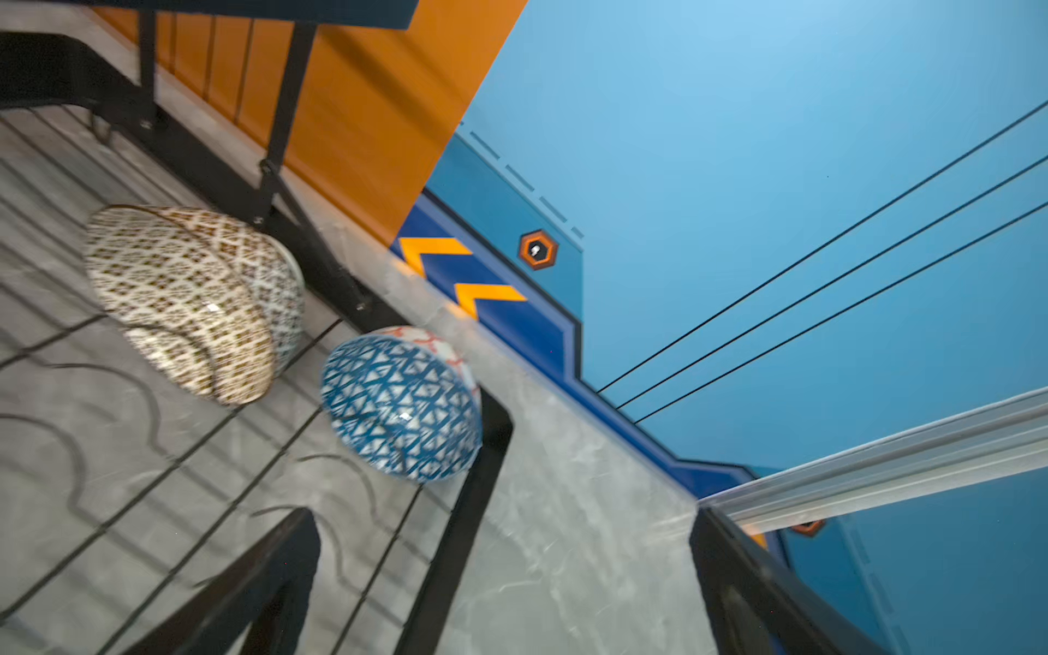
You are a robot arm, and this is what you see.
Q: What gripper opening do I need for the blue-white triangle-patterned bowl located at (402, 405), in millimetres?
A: 120 mm.
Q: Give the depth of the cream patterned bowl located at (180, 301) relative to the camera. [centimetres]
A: 24.0 cm.
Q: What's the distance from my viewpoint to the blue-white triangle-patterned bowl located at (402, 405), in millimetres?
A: 242 mm.
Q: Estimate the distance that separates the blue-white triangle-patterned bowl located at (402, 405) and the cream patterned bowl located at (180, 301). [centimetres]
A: 15.8 cm.
